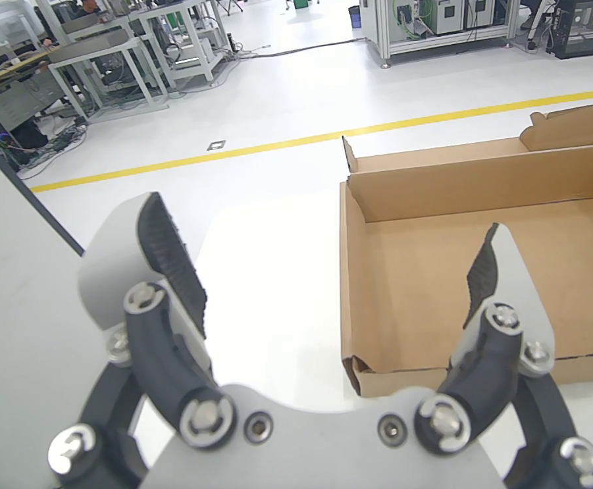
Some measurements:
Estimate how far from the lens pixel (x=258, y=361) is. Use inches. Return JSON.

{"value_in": 12.3}

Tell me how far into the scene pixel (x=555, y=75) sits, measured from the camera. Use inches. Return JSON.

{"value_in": 77.9}

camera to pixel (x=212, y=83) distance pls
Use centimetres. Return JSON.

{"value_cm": 344.6}

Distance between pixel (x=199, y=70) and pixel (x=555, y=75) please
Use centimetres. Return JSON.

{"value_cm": 347.4}

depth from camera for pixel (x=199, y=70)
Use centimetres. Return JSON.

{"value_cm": 347.0}

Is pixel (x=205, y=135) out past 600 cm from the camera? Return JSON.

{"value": false}

